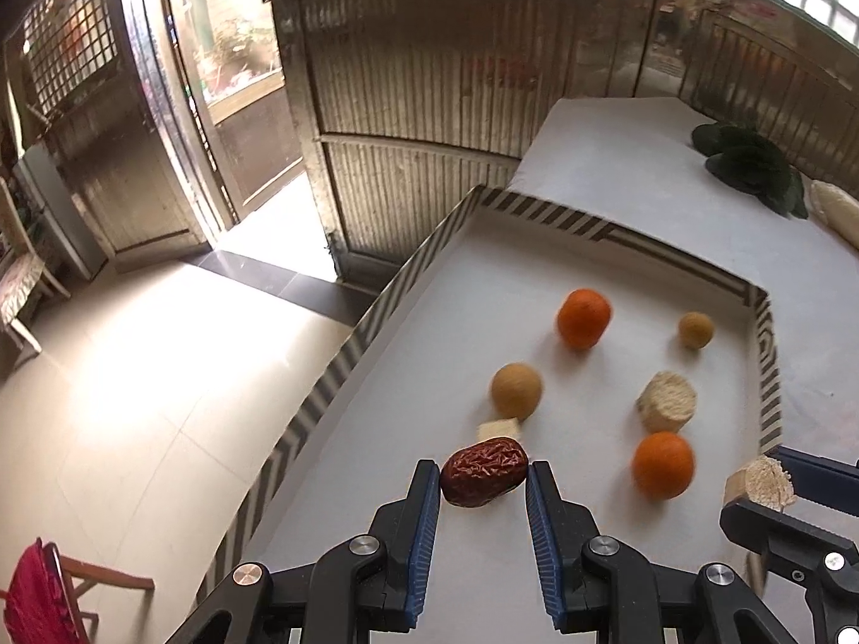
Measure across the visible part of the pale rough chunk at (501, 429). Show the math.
Real size ~ 1.9 cm
Endpoints: (477, 430), (519, 429)
Size in pixels = sqrt((519 - 477)**2 + (430 - 429)**2) = 42 px
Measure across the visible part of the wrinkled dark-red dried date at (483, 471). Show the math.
Real size ~ 1.7 cm
Endpoints: (470, 446), (496, 496)
Size in pixels = sqrt((496 - 470)**2 + (496 - 446)**2) = 56 px
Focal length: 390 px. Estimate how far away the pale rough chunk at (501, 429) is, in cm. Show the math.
Depth = focal length * real size / size in pixels = 390 * 1.9 / 42 = 17.6 cm
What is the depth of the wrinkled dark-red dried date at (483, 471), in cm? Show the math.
Depth = focal length * real size / size in pixels = 390 * 1.7 / 56 = 11.8 cm
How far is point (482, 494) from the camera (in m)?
0.11
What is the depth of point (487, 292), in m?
0.24
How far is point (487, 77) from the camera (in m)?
0.58
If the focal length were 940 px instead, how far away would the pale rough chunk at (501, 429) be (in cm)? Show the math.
Depth = focal length * real size / size in pixels = 940 * 1.9 / 42 = 42.5 cm
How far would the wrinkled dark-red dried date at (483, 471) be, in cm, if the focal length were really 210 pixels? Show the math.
Depth = focal length * real size / size in pixels = 210 * 1.7 / 56 = 6.4 cm
